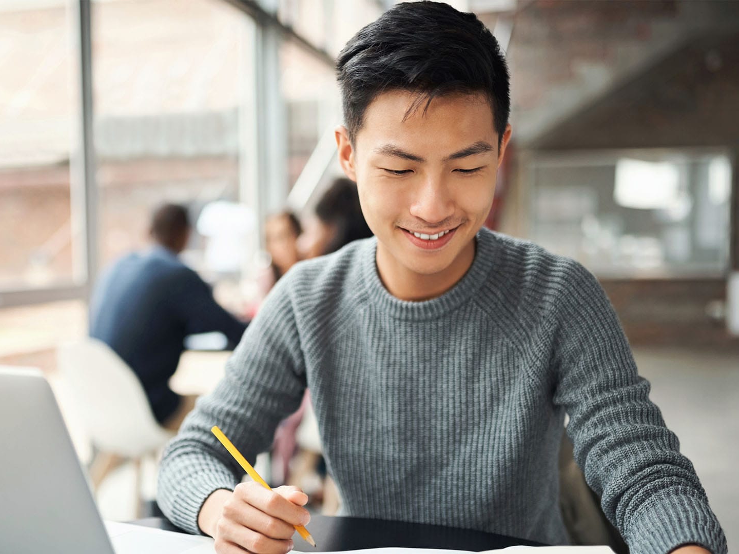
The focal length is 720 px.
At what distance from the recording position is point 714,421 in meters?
4.43

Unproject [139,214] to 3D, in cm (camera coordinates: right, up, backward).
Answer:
(-129, 35, -397)

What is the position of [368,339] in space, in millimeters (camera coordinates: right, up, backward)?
(-2, -96, -1102)

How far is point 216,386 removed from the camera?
113 centimetres

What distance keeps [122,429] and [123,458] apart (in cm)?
73

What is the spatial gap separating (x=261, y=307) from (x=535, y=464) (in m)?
0.49

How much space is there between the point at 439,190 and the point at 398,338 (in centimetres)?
26

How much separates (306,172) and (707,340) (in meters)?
4.55

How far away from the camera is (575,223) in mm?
7640

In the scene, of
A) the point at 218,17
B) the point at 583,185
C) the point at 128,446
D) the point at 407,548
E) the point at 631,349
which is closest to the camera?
the point at 407,548

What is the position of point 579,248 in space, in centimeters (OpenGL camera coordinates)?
(222, 30, -770)

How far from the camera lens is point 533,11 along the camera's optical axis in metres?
6.03

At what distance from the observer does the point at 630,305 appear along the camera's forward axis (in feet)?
24.8

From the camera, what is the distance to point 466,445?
1049 millimetres

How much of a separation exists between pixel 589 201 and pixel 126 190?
5.27m

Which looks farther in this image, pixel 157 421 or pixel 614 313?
pixel 157 421

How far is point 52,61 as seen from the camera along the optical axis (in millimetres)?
2997

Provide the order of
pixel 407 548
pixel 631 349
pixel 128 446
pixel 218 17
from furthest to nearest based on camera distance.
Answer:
pixel 218 17
pixel 128 446
pixel 631 349
pixel 407 548

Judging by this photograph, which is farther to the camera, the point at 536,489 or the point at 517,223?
the point at 517,223

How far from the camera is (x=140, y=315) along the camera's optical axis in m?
2.52

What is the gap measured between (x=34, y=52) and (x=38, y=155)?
0.42 metres

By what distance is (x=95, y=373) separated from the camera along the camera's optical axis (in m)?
2.25

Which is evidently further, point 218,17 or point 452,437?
point 218,17
